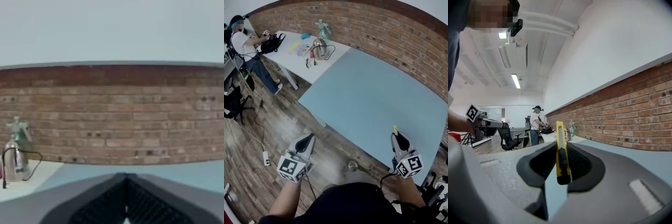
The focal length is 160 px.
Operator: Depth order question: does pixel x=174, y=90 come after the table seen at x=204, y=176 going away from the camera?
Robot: Yep
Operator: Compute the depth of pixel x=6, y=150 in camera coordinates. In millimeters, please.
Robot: 719 mm
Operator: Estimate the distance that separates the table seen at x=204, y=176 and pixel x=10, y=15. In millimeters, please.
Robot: 1618 mm
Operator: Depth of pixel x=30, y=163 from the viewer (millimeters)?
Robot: 980 mm
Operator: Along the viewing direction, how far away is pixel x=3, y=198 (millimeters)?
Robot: 573 mm
